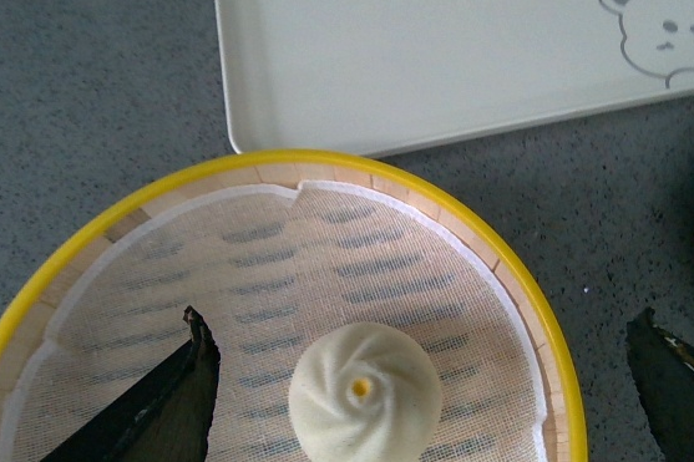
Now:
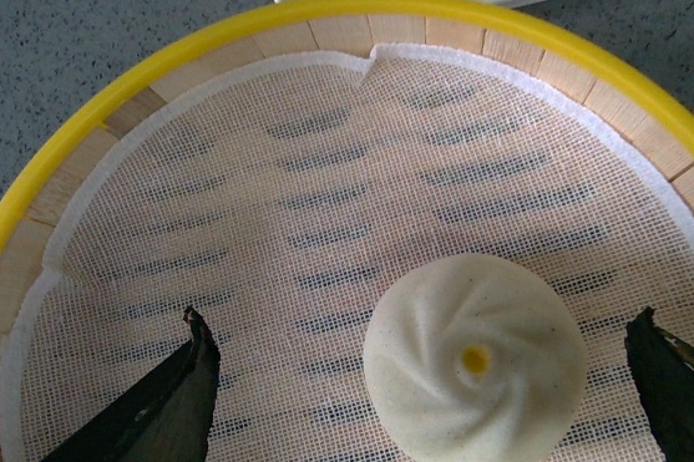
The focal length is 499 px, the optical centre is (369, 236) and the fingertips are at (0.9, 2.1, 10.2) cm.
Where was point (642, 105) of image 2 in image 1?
[465, 223]
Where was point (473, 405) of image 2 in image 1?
[359, 419]
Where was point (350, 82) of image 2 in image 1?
[284, 205]
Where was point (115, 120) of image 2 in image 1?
[112, 230]
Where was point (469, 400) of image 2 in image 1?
[356, 415]
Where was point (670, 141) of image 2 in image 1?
[485, 245]
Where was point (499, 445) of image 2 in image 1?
[378, 448]
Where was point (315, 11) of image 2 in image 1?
[260, 160]
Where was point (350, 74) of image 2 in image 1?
[284, 199]
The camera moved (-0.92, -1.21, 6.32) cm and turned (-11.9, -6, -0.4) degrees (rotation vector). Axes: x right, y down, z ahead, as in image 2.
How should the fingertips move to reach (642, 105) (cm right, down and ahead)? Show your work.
Same point in image 1: (465, 223)
Lens distortion: small
With the camera's turn undone = (465, 223) rotated by (11.9, 6, 0.4) degrees = (525, 116)
Parallax in x = 525 − 642 = -117 px
Pixels from centre = 525 − 369 = 156 px
Depth = (focal length × move right − pixels from centre × move ahead) ÷ parallax = (499 × (-0.92) − 156 × 6.32) ÷ (-117) = (-459.08 − 985.92) ÷ (-117) = -1445 ÷ (-117) = 12.4 cm
Right of the camera = (x − centre x) × depth ÷ focal length = (642 − 369) × 12.4 ÷ 499 = 6.8 cm
Down from the camera = (y − centre y) × depth ÷ focal length = (105 − 236) × 12.4 ÷ 499 = -3.3 cm
From the fingertips = (right, down, depth) − fingertips = (6.8, -3.3, 12.4) − (0.9, 2.1, 10.2) = (5.9, -5.4, 2.2) cm
Between the fingers? no
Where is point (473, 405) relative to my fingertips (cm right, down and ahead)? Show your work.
Same point in image 1: (359, 419)
Lens distortion: small
With the camera's turn undone = (359, 419) rotated by (11.9, 6, 0.4) degrees = (410, 309)
Parallax in y = 309 − 405 = -96 px
Pixels from centre = 309 − 236 = 73 px
Depth = (focal length × move down − pixels from centre × move ahead) ÷ parallax = (499 × (-1.21) − 73 × 6.32) ÷ (-96) = (-603.79 − 461.36) ÷ (-96) = -1065.15 ÷ (-96) = 11.1 cm
Right of the camera = (x − centre x) × depth ÷ focal length = (473 − 369) × 11.1 ÷ 499 = 2.3 cm
Down from the camera = (y − centre y) × depth ÷ focal length = (405 − 236) × 11.1 ÷ 499 = 3.8 cm
From the fingertips = (right, down, depth) − fingertips = (2.3, 3.8, 11.1) − (0.9, 2.1, 10.2) = (1.4, 1.7, 0.9) cm
Between the fingers? maybe
